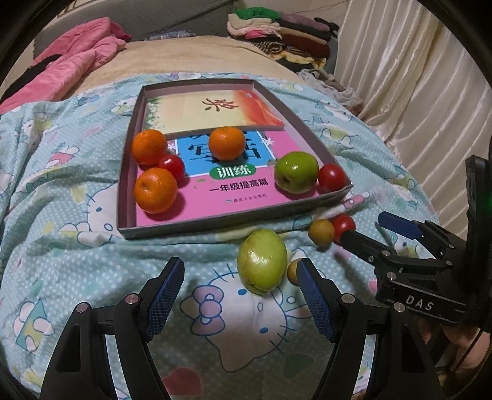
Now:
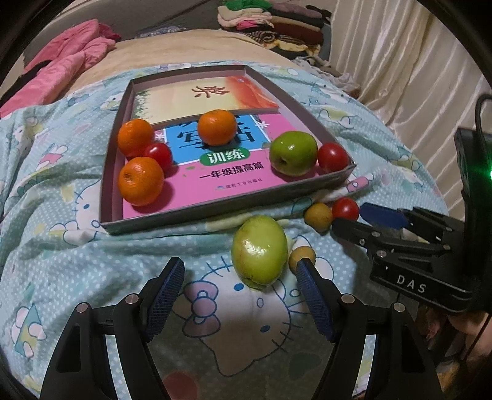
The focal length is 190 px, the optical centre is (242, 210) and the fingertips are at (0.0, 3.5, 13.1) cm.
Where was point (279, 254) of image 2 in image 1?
[279, 264]
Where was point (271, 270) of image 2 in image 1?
[272, 278]
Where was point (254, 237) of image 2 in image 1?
[258, 248]
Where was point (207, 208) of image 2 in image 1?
[218, 220]
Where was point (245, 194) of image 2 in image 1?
[252, 210]
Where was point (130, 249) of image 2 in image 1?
[144, 254]
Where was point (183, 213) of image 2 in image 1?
[196, 224]
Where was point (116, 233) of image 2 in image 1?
[132, 238]
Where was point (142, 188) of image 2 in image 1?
[159, 198]
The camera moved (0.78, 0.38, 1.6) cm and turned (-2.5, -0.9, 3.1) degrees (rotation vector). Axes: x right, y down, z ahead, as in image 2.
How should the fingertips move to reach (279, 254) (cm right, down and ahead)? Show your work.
Match in image 1: (279, 264)
Lens distortion: small
With the camera's turn undone = (279, 264) rotated by (2.5, 0.9, -3.1) degrees = (284, 253)
Parallax in x = 284 − 279 = 5 px, too small to triangulate
Depth by eye ≈ 11.7 cm
Right of the camera = (x − centre x) × depth ÷ focal length = (279 − 242) × 11.7 ÷ 190 = 2.3 cm
Down from the camera = (y − centre y) × depth ÷ focal length = (254 − 210) × 11.7 ÷ 190 = 2.7 cm
Offset = (right, down, depth) − fingertips = (2.3, 2.7, 11.7) − (0.0, 3.5, 13.1) = (2.3, -0.8, -1.4) cm
Would closing now pinch that exact spot? maybe
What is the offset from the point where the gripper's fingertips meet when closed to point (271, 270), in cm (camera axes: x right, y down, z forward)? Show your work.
Match in image 1: (272, 278)
Lens distortion: small
With the camera's turn undone = (272, 278) rotated by (2.5, 0.9, -3.1) degrees = (278, 267)
Parallax in x = 278 − 271 = 7 px, too small to triangulate
Depth by eye ≈ 11.4 cm
Right of the camera = (x − centre x) × depth ÷ focal length = (271 − 242) × 11.4 ÷ 190 = 1.7 cm
Down from the camera = (y − centre y) × depth ÷ focal length = (270 − 210) × 11.4 ÷ 190 = 3.6 cm
Offset = (right, down, depth) − fingertips = (1.7, 3.6, 11.4) − (0.0, 3.5, 13.1) = (1.7, 0.1, -1.7) cm
Would closing now pinch that exact spot? yes
